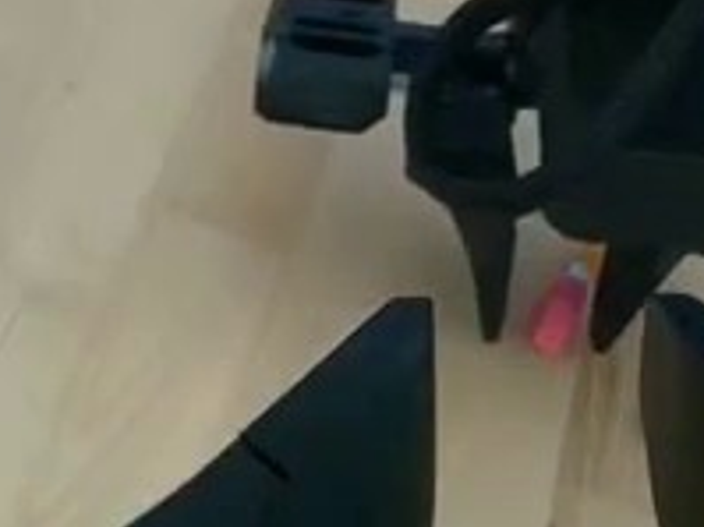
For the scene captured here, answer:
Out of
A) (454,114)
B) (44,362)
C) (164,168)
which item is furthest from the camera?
(164,168)

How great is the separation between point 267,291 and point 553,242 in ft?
0.313

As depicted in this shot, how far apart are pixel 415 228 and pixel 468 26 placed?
92mm

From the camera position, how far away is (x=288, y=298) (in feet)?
1.140

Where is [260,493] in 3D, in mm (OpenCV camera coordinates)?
(-5, 13, 70)

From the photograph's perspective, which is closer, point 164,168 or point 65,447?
point 65,447

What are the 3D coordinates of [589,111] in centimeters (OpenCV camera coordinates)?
(5.3, -3.4, 24.9)

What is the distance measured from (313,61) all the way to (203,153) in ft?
0.271

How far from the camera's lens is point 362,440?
7.7 cm

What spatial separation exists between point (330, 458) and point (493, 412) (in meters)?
0.276

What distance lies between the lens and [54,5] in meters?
0.373

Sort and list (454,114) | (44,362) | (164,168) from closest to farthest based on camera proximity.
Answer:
(454,114)
(44,362)
(164,168)

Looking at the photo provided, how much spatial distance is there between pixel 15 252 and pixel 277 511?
0.286m

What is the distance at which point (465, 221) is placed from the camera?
312 millimetres

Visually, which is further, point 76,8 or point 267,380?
point 76,8

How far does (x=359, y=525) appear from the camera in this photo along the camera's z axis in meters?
0.066

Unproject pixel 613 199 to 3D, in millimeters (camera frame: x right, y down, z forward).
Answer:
(60, -15, 257)

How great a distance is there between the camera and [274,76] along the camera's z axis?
0.291 metres

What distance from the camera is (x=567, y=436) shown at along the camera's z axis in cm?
34.6

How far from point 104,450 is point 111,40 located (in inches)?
5.28

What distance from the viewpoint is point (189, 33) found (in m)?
0.379

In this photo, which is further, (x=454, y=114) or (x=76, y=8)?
(x=76, y=8)

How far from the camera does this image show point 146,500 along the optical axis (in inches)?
12.45
